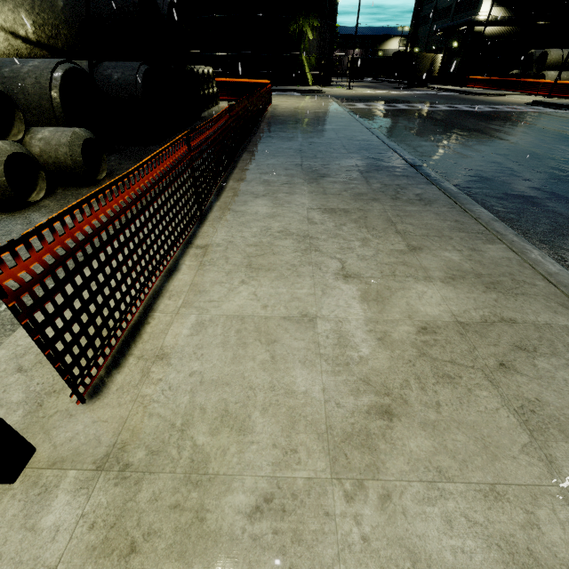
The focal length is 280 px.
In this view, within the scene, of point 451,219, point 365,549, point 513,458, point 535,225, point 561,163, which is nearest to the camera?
point 365,549

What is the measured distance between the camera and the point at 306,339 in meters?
2.33

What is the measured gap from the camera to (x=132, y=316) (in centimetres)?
247

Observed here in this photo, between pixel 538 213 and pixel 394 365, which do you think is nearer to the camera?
pixel 394 365

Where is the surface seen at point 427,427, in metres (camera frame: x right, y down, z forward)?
(0.89, 0.89, 1.77)

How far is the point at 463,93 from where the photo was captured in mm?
30062

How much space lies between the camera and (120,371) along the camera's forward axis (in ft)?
6.76

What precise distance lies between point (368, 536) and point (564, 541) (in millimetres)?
930

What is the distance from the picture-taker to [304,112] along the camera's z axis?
1404 cm

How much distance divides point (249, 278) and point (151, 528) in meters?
2.05

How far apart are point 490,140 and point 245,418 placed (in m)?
13.3

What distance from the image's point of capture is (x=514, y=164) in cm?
784

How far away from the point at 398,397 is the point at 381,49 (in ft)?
320

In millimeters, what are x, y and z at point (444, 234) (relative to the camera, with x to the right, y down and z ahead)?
(2173, -680, 3852)

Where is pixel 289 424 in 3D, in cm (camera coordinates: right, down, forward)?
(3, 87, 177)

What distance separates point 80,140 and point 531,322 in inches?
281

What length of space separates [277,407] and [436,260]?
2.58m

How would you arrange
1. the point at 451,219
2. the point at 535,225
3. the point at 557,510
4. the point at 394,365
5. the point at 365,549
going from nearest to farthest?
the point at 365,549 → the point at 557,510 → the point at 394,365 → the point at 451,219 → the point at 535,225

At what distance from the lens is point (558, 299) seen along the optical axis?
279cm

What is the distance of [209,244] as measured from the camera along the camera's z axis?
11.6 ft

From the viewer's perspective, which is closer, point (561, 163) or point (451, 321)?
point (451, 321)

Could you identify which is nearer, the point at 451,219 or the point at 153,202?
the point at 153,202

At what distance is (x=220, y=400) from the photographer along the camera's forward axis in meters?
1.89
